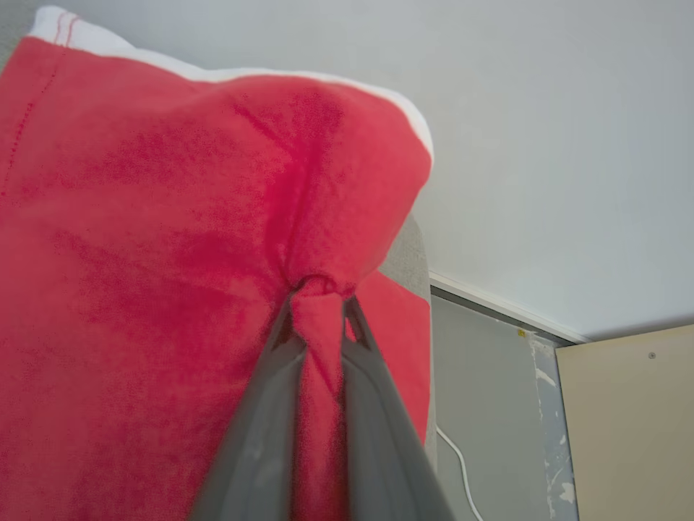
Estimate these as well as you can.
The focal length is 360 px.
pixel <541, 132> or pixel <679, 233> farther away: Pixel <679, 233>.
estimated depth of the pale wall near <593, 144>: 383 millimetres.
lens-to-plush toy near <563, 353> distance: Not in the image.
